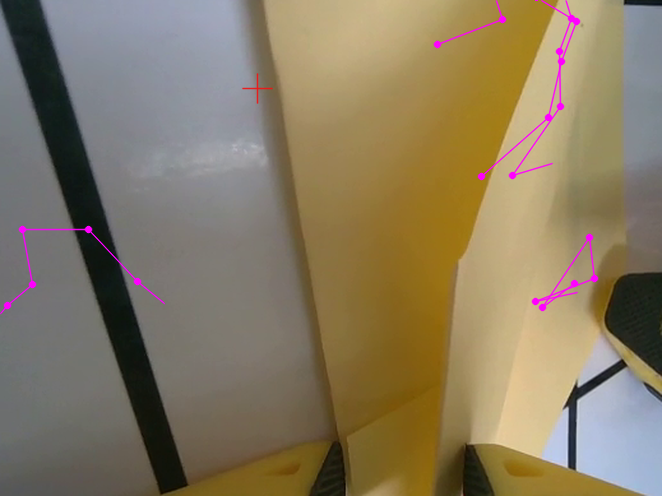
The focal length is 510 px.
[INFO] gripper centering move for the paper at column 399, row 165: Left by 0.1 cm, then up by 5.1 cm.
